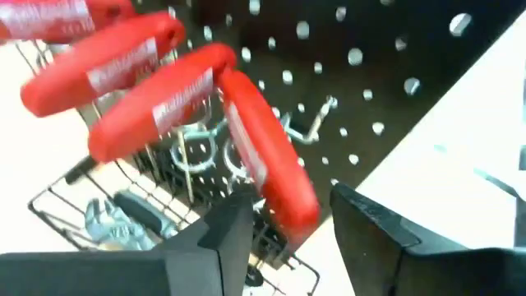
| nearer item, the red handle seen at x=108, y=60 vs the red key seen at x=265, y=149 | red key |
